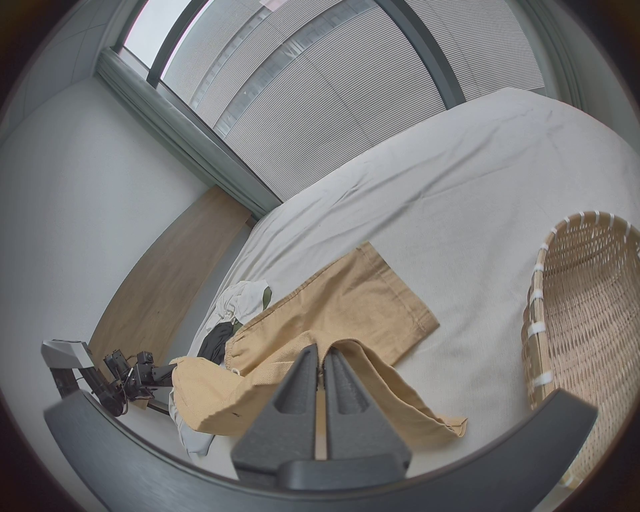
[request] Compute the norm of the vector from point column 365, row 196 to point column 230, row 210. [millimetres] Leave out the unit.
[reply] 1112
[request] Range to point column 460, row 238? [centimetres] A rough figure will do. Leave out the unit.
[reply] 24
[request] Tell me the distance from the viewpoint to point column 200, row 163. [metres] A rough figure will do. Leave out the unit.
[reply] 1.02
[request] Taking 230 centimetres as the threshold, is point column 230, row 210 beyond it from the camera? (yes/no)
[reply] no
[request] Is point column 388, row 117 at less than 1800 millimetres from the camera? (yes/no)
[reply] yes
